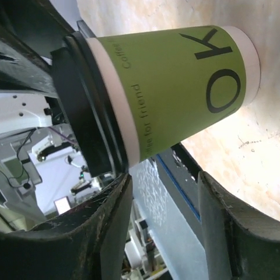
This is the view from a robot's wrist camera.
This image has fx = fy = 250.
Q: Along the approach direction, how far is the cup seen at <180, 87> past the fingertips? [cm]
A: The cup seen at <180, 87> is 2.9 cm ahead.
